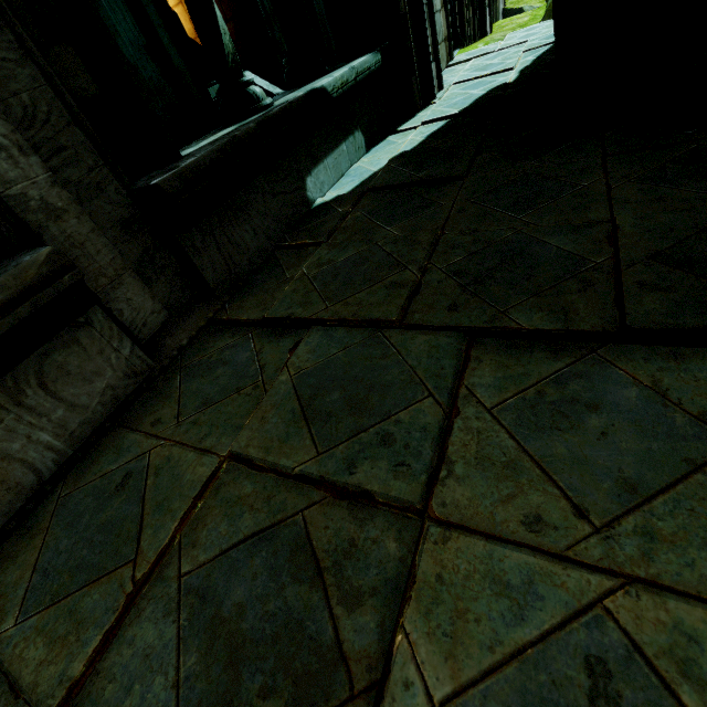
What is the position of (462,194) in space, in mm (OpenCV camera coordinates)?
(719, -1048, 2336)

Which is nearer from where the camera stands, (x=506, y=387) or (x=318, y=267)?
(x=506, y=387)

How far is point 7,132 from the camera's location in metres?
1.41

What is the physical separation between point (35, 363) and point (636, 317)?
2.27 metres

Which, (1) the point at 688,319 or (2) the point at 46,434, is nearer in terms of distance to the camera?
(1) the point at 688,319

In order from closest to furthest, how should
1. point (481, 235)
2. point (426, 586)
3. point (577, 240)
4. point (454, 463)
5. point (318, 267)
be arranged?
1. point (426, 586)
2. point (454, 463)
3. point (577, 240)
4. point (481, 235)
5. point (318, 267)

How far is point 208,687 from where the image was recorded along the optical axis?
0.90 meters

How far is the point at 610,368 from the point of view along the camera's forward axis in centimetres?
116

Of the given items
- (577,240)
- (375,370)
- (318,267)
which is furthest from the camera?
(318,267)

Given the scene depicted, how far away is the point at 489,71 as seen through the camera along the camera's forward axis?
4.64m

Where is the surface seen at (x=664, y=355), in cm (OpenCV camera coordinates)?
(100, 1, 114)

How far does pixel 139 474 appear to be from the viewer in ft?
4.74

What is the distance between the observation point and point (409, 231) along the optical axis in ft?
7.15

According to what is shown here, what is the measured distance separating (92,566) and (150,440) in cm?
50

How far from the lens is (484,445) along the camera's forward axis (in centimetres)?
110

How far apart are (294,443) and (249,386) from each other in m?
0.49

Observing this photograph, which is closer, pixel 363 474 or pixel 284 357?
pixel 363 474

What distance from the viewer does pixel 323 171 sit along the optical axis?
3105 millimetres

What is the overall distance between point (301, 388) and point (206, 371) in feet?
2.15

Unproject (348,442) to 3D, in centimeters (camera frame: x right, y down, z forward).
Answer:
(-2, 31, 123)

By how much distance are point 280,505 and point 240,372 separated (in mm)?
768

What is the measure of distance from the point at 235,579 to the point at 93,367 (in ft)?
3.92

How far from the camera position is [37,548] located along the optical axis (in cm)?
133
